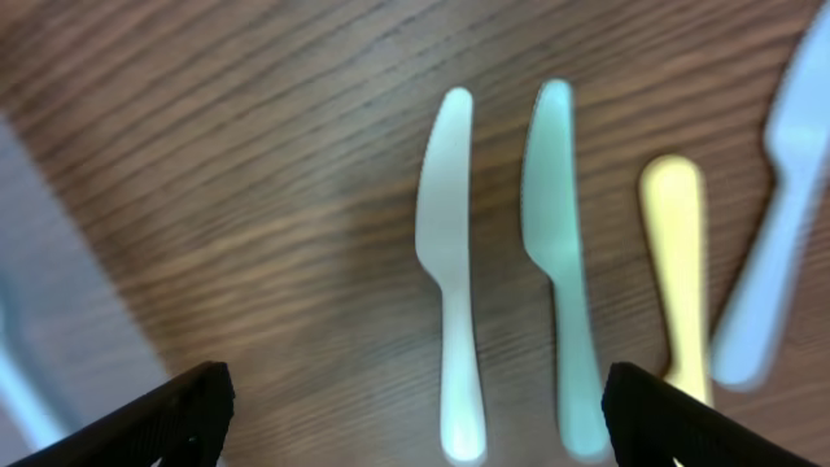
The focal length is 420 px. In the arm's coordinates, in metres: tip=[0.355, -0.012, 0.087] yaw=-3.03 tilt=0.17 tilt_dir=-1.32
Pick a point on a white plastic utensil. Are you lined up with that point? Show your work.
White plastic utensil: at (442, 218)
Where the gripper would land: (417, 255)
Error right in the picture ≈ 0.010 m
Error up in the picture ≈ 0.017 m
Picture right, in the arm's axes = (cos(yaw), sin(yaw)) = (cos(-3.03), sin(-3.03)) = (-0.994, -0.111)
Picture up, in the arm's axes = (-sin(yaw), cos(yaw)) = (0.111, -0.994)
Move = error right * picture right + error up * picture up = 0.010 * (-0.994, -0.111) + 0.017 * (0.111, -0.994) = (-0.008, -0.018) m
Target = tip + move = (0.355, -0.012) + (-0.008, -0.018) = (0.347, -0.030) m
Distance to move = sqrt((-0.008)^2 + (-0.018)^2) = 0.01970 m
Lined up (within 0.02 m)? 0.01970 < 0.02, so yes
